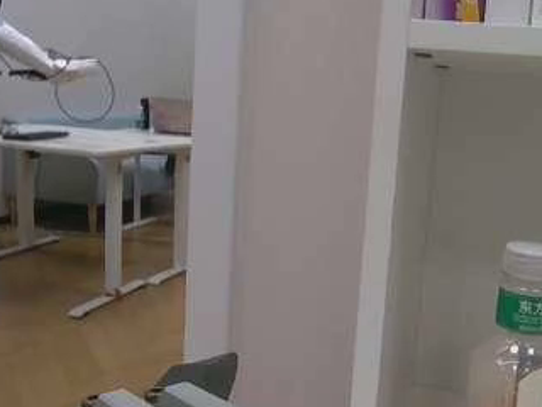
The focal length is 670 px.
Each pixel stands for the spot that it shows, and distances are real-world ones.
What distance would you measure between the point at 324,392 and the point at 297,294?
11.4cm

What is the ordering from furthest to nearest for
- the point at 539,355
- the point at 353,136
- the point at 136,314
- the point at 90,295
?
the point at 90,295, the point at 136,314, the point at 353,136, the point at 539,355

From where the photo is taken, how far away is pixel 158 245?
165.94 inches

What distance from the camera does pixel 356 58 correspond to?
0.67 metres

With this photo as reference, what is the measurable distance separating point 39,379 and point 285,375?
6.127ft

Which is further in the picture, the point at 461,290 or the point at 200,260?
the point at 200,260

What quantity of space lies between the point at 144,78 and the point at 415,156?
17.678ft

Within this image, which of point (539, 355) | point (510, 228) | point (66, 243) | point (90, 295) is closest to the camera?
point (539, 355)

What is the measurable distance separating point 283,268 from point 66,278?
9.799 feet

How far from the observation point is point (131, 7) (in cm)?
551.3

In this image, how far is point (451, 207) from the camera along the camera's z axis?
0.65m

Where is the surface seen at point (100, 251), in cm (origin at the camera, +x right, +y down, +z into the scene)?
(-97.9, 28.3, 404.6)

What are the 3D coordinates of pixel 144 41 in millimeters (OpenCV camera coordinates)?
(-1020, -1330, 5670)

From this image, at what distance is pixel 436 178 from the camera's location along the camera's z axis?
64.9cm

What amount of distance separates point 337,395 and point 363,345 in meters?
0.31

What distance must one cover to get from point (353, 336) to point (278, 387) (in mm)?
108

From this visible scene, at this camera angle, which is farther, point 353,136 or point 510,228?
point 353,136

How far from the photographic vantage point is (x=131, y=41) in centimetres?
551.9

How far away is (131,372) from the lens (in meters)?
2.46

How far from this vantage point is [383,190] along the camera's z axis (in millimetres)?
427

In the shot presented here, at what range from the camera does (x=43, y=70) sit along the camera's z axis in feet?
9.03

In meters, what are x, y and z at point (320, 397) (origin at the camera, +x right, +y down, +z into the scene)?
(0.056, 0.215, 0.735)

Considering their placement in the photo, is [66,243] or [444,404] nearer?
[444,404]
